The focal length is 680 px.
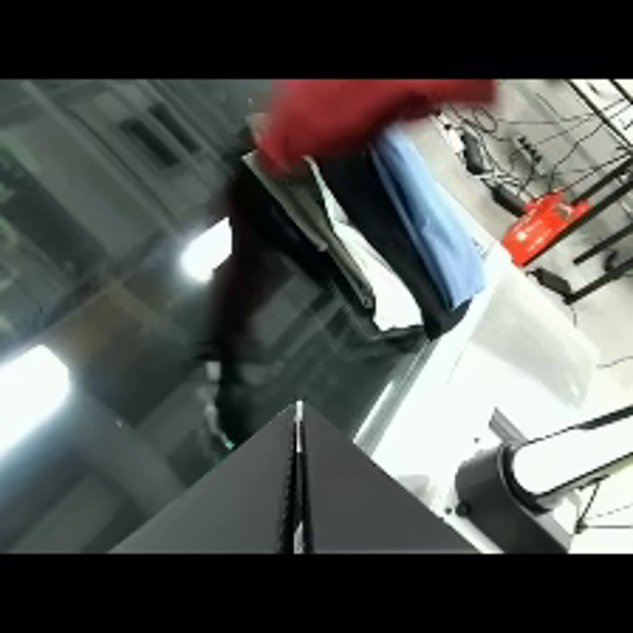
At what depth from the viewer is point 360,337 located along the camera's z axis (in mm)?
913

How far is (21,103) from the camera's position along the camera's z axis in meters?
0.79

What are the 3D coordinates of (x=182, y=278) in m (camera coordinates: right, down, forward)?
(-0.131, -0.057, 0.790)

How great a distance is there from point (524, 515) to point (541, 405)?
33.4 cm

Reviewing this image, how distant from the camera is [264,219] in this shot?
3.022ft

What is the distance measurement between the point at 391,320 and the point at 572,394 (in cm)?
40.3

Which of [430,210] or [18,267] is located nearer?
[18,267]

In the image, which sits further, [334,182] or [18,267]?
[334,182]

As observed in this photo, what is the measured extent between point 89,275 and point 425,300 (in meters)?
0.47

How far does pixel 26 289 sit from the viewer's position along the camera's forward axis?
0.67 meters

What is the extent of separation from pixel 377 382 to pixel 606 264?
2.99m

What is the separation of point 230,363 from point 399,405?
247 mm

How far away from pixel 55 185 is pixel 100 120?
13.4 cm

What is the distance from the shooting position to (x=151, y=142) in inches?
34.34

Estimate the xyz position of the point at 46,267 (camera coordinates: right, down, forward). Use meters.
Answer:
(-0.255, -0.062, 0.696)

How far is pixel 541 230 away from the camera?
272.3cm

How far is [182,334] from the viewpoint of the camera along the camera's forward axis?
0.75 m

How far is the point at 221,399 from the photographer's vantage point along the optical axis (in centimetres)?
73.7

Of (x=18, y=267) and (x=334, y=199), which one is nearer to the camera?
(x=18, y=267)

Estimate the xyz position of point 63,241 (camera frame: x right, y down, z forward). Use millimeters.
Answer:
(-246, -92, 723)

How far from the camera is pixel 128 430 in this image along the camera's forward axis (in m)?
0.66
